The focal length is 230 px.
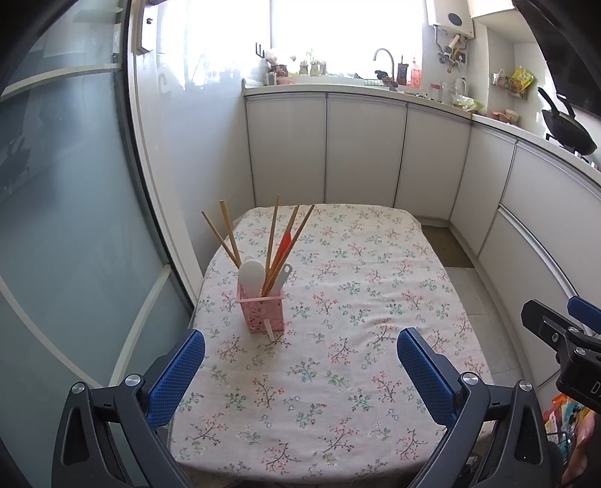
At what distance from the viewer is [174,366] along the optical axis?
0.08 meters

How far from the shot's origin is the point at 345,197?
1.25 m

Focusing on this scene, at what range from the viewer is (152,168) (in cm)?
29.1

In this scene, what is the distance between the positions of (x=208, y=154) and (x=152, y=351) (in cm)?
66.7

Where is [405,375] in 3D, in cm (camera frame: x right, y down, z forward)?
(18.6, 20.0, 35.0)

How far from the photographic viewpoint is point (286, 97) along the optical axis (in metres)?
0.91

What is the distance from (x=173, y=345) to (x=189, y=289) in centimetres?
12.2

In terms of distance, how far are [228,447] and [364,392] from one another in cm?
23.8

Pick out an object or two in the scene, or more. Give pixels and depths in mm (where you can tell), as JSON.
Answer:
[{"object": "counter", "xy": [338, 375], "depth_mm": 362}, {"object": "pink basket", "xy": [260, 311], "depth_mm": 389}, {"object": "small white stick", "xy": [269, 330], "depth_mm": 413}, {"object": "white spoon", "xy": [250, 277], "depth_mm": 384}, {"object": "white handle", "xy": [282, 276]}, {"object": "wooden chopsticks", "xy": [272, 236]}]

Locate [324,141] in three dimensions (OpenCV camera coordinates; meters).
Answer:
(0.113, -0.618, 1.051)

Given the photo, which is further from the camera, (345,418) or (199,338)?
(345,418)

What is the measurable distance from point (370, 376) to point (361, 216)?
537mm

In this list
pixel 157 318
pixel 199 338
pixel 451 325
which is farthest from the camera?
pixel 451 325

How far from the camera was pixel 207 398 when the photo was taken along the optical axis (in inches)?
12.57

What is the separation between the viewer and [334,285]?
1.725ft

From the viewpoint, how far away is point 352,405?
318 mm

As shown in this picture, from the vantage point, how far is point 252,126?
1025 mm
